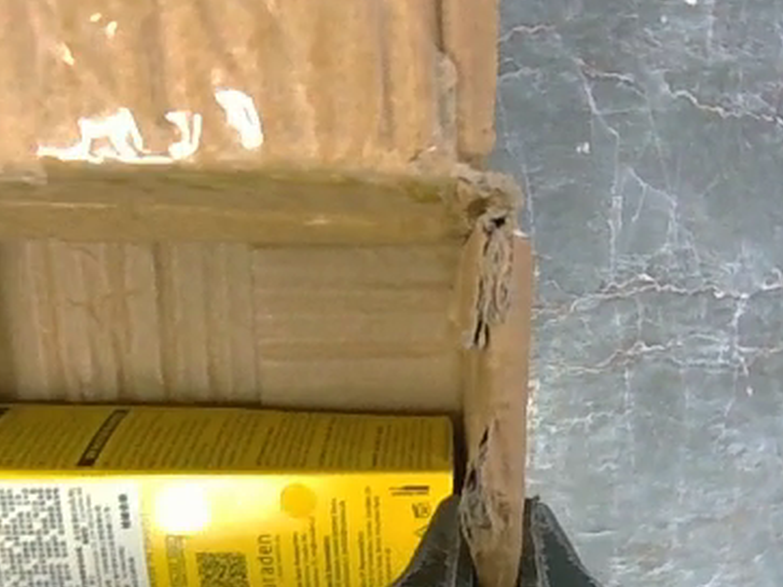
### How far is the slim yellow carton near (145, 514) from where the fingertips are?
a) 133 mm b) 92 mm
b) 92 mm

